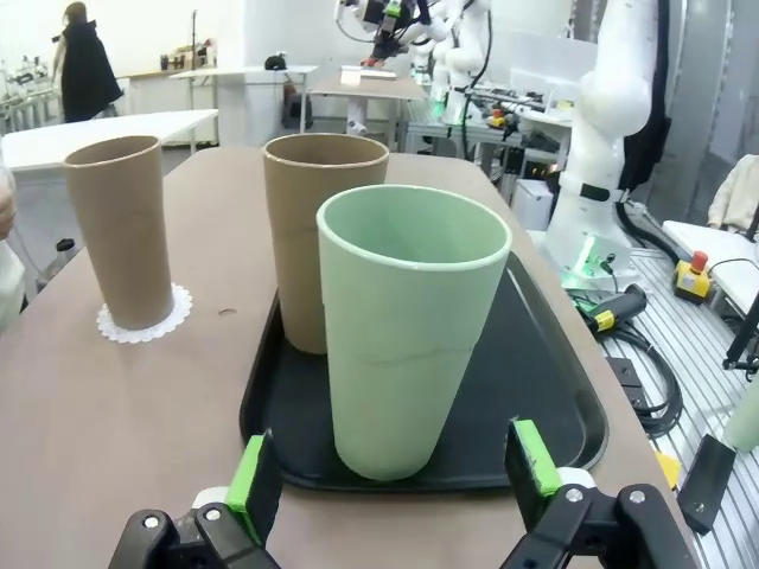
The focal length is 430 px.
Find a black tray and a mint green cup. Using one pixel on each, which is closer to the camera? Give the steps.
Black tray: pixel (525, 373), depth ≈ 33.6 cm
Mint green cup: pixel (391, 242), depth ≈ 23.0 cm
Comparison: 23.0 < 33.6
Closer: mint green cup
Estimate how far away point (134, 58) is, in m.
3.87
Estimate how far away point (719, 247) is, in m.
0.84
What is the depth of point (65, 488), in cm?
20.2
